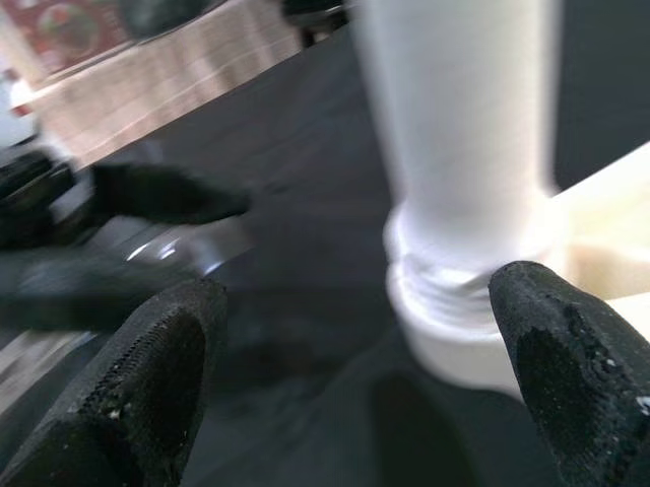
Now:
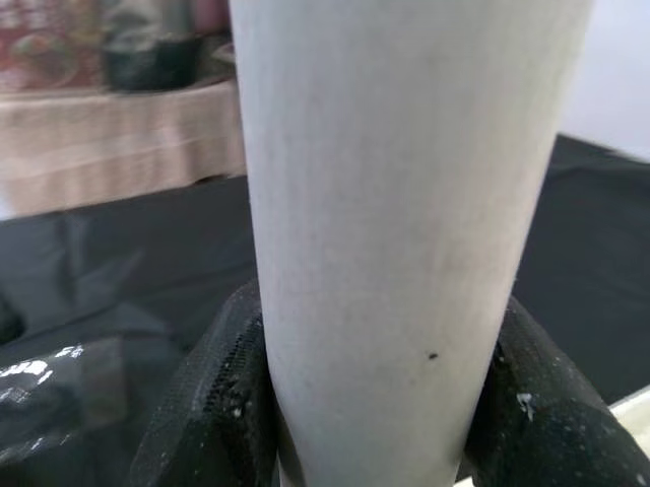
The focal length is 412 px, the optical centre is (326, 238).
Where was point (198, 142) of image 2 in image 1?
[231, 66]
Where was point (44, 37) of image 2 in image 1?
[60, 5]
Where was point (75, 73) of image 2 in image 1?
[99, 34]
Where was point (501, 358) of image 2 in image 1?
on the gripper
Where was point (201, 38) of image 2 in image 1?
out of view
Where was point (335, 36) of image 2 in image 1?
out of view
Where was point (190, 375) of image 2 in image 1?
on the gripper
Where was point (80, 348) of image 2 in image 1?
hidden
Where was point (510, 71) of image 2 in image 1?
out of view
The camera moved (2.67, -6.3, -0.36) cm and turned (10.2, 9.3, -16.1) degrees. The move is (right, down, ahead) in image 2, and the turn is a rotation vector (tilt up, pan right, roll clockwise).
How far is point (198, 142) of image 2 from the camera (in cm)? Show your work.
In image 1: (231, 66)
Lens distortion: small
With the camera's turn undone = (231, 66) rotated by (-10.2, -9.3, 16.1) degrees = (208, 113)
Parallax in y = 113 - 142 = -29 px
Pixels from centre = 113 - 238 = -125 px
Depth = (focal length · move down - pixels from centre · move ahead) / parallax = (412 · (-6.3) - (-125) · (-0.36)) / (-29) = (-2595.6 - 45) / (-29) = -2640.6 / (-29) = 91.1 cm
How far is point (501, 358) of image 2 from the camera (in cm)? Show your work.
In image 1: it moves with the camera, so can't triangulate
Depth by eye ≈ 6.3 cm
